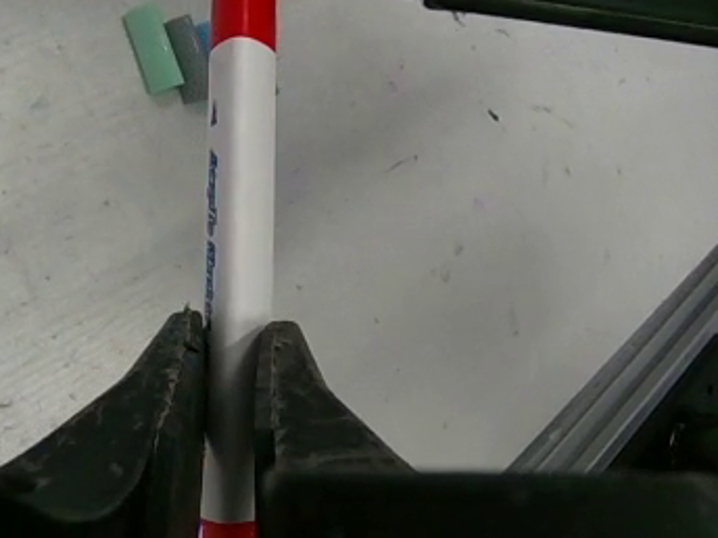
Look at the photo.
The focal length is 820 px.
Query: Estimate the distance that separates point [616, 157] and point [637, 363]. Give it in meters.
Result: Roughly 0.118 m.
Query: Camera distance of point [554, 326] in meters?
Result: The depth is 0.437 m.
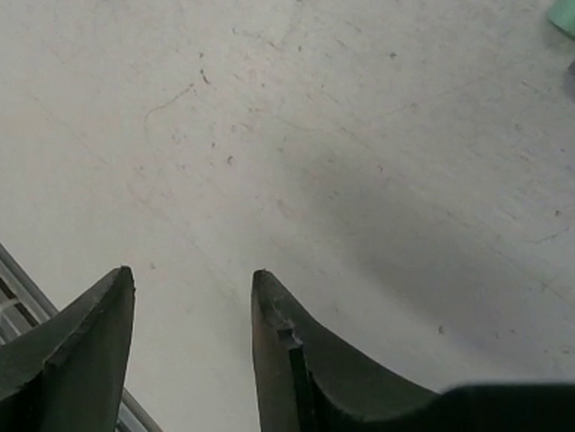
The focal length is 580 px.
Query: Estimate the distance that separates point [80, 241] and point [488, 42]. Give it in meters.
Result: Roughly 0.202 m.
Query: Camera distance of point [80, 241] in meters?
Result: The depth is 0.277 m.
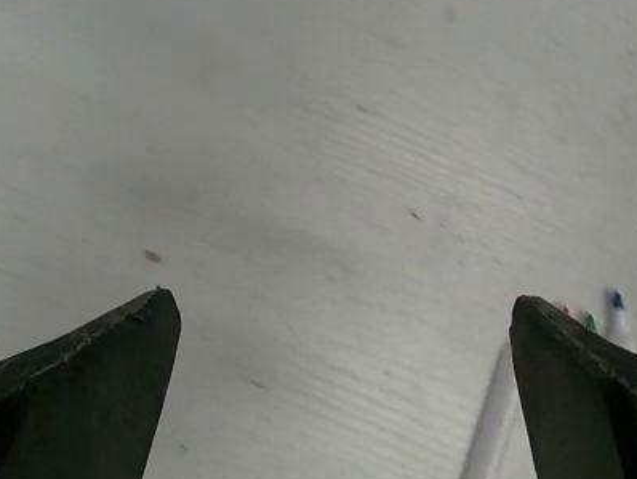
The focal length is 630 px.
Query: Estimate the distance that separates point [452, 308] and point [213, 61]. Give it in meters.
Result: Roughly 0.138 m.
Query: Camera distance of point [463, 7] in meters?
Result: The depth is 0.249 m.
